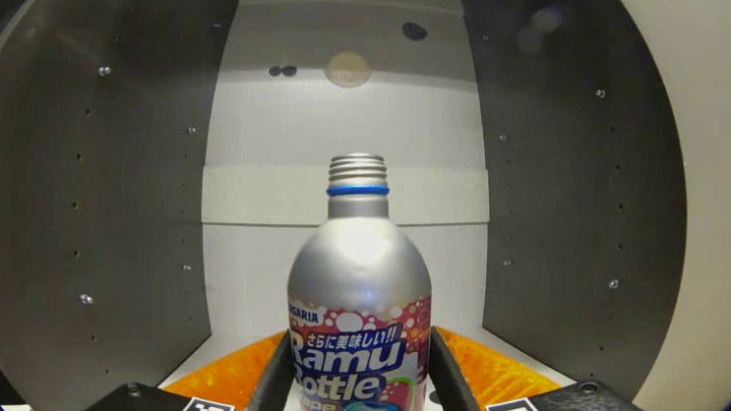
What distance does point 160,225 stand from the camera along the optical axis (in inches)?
9.26

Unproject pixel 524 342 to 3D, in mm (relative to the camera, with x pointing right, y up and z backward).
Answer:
(166, -166, -273)

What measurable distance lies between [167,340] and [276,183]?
22.3 cm

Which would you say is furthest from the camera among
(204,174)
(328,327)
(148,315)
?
(204,174)

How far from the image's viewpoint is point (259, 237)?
1.114 feet

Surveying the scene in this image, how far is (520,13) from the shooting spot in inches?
9.77

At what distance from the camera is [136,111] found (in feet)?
0.596

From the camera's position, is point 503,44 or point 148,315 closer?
point 148,315

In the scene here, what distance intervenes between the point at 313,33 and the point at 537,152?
12.91 inches

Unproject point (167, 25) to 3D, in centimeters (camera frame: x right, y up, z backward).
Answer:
(-17.4, 17.6, -19.1)

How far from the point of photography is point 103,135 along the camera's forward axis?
146mm

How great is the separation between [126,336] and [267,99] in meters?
0.321

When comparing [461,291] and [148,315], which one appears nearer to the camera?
[148,315]

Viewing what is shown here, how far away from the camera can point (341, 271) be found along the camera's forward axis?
109 mm

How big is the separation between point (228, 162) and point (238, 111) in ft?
0.239

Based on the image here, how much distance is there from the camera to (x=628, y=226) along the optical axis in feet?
0.521

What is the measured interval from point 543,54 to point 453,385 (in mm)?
306

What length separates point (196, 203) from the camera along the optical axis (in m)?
0.315

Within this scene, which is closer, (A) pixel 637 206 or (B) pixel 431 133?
(A) pixel 637 206

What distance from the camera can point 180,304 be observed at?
26.3 cm

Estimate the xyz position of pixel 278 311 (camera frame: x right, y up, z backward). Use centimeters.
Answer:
(-10.1, -14.1, -34.0)

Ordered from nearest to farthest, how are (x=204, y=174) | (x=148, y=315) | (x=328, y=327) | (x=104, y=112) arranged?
(x=328, y=327) → (x=104, y=112) → (x=148, y=315) → (x=204, y=174)

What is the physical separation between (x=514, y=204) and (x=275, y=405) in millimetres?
305
